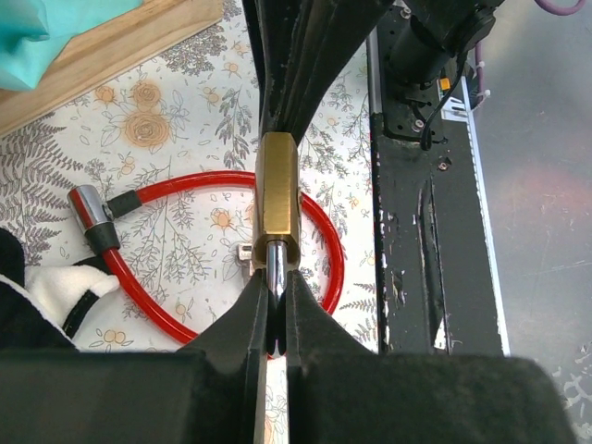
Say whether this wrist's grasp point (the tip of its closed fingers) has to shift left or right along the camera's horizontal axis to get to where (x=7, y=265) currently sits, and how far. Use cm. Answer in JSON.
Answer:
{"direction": "left", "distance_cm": 19.2}

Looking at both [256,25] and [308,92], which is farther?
[256,25]

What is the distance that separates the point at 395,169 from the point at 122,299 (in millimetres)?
300

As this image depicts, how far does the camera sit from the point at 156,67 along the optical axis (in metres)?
0.414

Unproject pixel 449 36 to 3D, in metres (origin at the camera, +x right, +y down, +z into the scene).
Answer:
(0.145, -0.176, 0.380)

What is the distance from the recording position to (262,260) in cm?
13.0

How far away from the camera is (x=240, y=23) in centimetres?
46.1

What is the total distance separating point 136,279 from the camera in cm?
33.4

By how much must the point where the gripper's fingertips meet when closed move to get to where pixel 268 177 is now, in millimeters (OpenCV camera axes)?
(-3, -35, -19)

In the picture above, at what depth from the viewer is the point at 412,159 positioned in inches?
17.48

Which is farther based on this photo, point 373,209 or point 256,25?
point 373,209

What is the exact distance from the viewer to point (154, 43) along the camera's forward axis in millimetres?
403

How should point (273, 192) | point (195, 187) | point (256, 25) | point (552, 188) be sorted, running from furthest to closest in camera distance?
point (552, 188) → point (195, 187) → point (256, 25) → point (273, 192)

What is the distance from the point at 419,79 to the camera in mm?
460

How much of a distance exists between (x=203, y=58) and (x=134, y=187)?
16.9 centimetres

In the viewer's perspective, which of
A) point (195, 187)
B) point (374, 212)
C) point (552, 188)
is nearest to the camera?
point (195, 187)

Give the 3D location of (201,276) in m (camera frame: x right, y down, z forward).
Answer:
(-0.084, 0.048, 0.348)

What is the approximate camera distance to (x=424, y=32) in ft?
1.385

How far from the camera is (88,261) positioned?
31.9cm

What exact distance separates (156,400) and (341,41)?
11.8 cm

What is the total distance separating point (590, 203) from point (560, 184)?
4.3 cm

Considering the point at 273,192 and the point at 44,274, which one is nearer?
the point at 273,192

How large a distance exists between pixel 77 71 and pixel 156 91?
7.4 centimetres

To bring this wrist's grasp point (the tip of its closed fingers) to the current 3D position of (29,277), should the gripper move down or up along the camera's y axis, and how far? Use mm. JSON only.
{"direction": "down", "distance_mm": 21}

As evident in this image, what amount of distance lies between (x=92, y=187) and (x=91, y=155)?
1.75 inches

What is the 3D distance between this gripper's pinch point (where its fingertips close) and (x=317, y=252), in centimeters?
23.4

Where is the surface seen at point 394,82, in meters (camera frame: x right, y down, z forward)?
(0.115, -0.163, 0.469)
